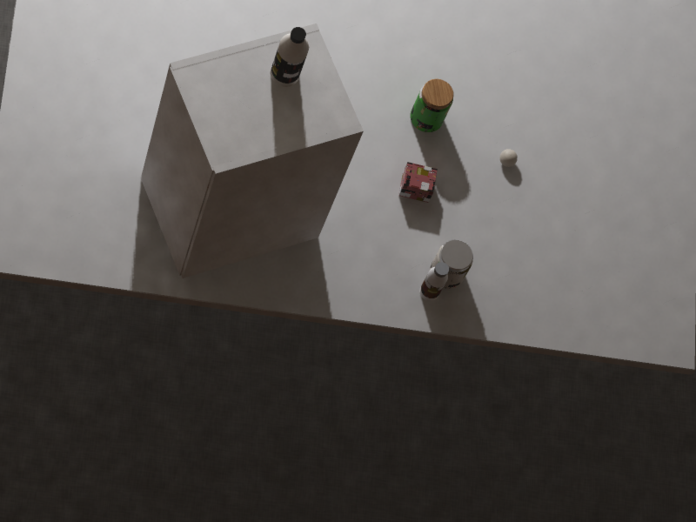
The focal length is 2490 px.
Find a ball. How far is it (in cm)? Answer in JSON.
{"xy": [508, 157], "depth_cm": 556.6}
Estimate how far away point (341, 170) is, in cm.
512.3
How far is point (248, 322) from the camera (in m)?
6.283
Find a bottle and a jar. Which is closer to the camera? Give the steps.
Bottle: at (290, 57), depth: about 487.6 cm
Jar: at (455, 261), depth: about 536.5 cm
Comparison: 487.6 < 536.5
Closer to the camera: bottle
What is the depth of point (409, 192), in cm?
549.7
